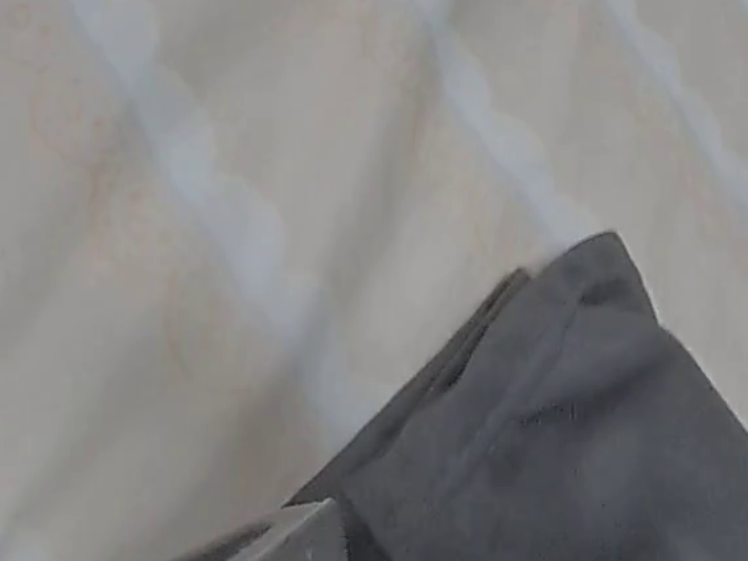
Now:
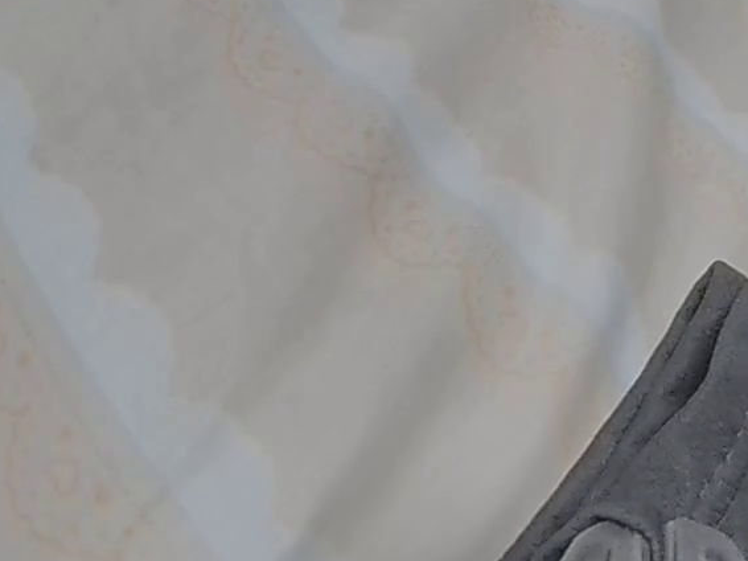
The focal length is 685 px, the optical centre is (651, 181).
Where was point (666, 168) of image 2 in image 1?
[407, 175]
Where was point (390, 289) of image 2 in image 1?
[98, 293]
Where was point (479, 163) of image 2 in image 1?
[208, 158]
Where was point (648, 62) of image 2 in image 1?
[422, 49]
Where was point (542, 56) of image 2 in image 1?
[306, 32]
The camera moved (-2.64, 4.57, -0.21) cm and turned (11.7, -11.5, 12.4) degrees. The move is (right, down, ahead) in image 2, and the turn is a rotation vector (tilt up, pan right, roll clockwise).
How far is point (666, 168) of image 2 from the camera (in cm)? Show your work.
Same point in image 1: (407, 175)
Lens distortion: too large to triangulate
Estimated depth ≈ 17.3 cm
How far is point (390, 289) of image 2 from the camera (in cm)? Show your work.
Same point in image 1: (98, 293)
Lens distortion: too large to triangulate
Estimated depth ≈ 12.3 cm
